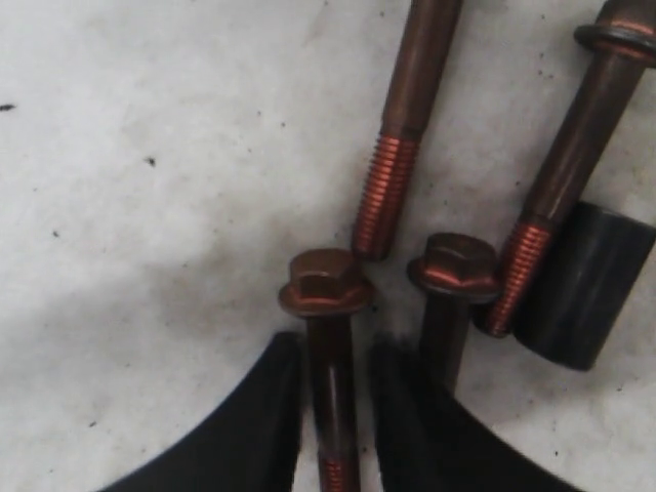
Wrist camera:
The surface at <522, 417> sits 13 cm from the camera.
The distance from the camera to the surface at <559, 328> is 11 cm.
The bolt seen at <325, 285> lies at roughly 10 cm from the camera.
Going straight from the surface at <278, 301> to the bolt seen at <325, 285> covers 2 cm.
